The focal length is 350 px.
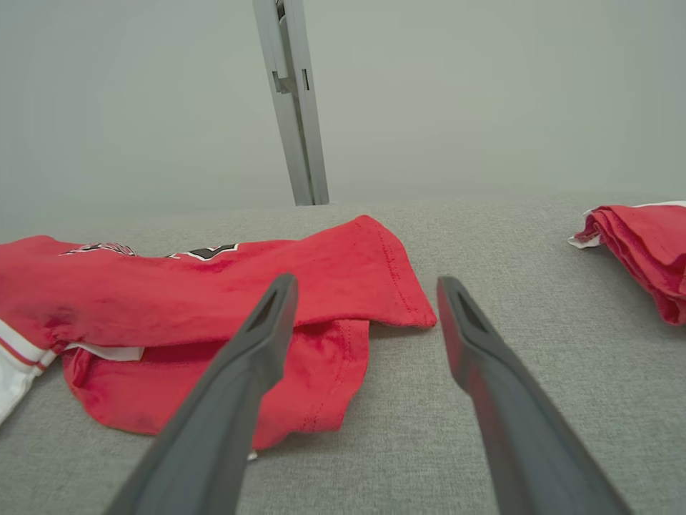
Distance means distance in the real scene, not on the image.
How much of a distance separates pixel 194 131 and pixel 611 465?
2.555 ft

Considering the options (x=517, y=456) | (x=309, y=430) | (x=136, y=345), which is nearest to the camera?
(x=517, y=456)

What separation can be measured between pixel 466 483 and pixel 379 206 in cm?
31.8

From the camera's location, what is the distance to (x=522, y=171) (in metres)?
0.703

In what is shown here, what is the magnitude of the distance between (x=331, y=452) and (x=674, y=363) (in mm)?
211

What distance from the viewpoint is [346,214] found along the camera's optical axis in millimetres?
424

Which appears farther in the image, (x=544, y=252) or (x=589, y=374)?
(x=544, y=252)

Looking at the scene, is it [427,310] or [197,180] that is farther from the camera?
[197,180]

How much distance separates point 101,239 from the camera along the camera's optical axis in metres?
0.427

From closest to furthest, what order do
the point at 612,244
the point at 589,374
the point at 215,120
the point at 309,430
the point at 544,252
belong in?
the point at 309,430 → the point at 589,374 → the point at 612,244 → the point at 544,252 → the point at 215,120

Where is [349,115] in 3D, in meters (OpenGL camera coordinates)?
(0.014, 0.271, -0.671)

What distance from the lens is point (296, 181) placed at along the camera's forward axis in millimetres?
756

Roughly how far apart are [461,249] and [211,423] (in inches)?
11.54

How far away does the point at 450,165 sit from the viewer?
70.9cm

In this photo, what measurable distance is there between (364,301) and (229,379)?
0.164m

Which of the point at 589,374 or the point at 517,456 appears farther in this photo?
the point at 589,374

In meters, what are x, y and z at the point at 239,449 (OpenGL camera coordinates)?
(-0.019, -0.036, -0.067)

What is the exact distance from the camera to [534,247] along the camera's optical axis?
0.314 m

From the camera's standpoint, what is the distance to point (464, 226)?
364 millimetres

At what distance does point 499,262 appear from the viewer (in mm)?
301

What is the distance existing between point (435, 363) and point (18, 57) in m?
0.918

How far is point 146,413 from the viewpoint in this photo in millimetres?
197

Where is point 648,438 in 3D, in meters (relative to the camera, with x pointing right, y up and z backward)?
(0.155, -0.092, -0.168)
